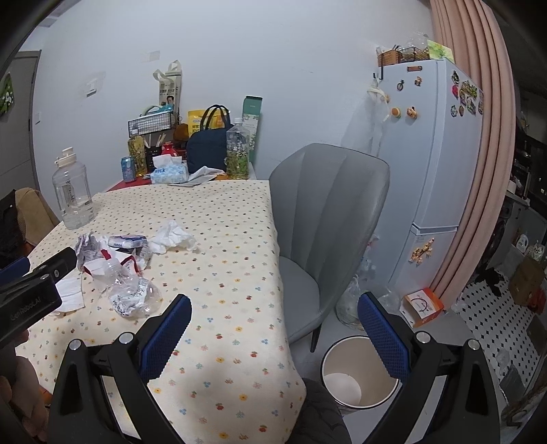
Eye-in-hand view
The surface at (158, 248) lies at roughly 35.0cm from the camera.
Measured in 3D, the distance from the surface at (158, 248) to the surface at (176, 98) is 93.9cm.
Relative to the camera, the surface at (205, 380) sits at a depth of 17.0cm.
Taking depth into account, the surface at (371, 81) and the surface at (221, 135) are 99.2cm apart.
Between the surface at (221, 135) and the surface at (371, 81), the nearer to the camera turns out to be the surface at (221, 135).
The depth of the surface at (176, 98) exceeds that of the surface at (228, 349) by 64.3cm.
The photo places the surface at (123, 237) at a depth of 30.5cm.
